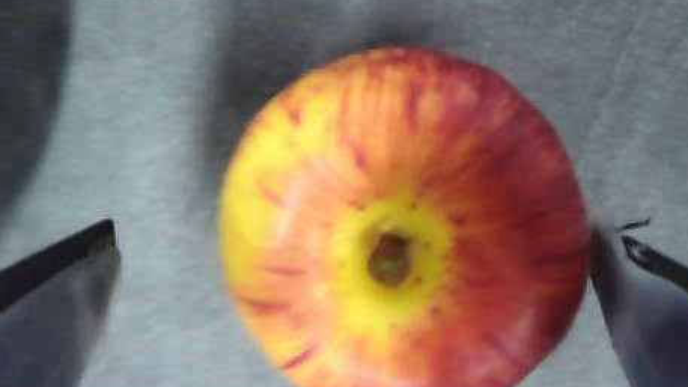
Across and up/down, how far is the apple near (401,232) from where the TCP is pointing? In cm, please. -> 0.7 to the right and 1.1 up
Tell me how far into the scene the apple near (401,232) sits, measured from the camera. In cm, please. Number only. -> 11.6
